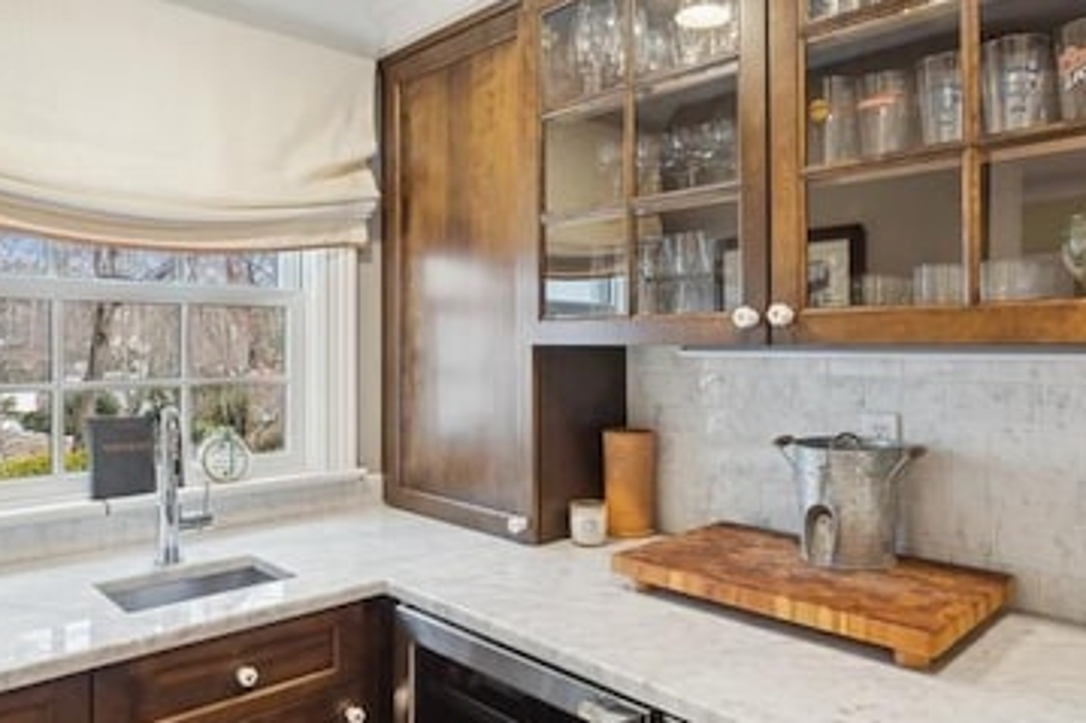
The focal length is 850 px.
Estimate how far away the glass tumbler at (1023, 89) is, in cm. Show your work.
Edge pixels: (1018, 32), (1018, 130)
True size ~ 14.3 cm
Size in the image = 130 - 32 = 98 px
Depth = focal length * true size / size in the image = 850 * 14.3 / 98 = 124.0 cm
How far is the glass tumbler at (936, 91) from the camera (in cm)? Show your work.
Edge pixels: (937, 52), (943, 143)
True size ~ 14.0 cm
Size in the image = sqrt((943 - 937)**2 + (143 - 52)**2) = 91 px
Depth = focal length * true size / size in the image = 850 * 14.0 / 91 = 130.8 cm
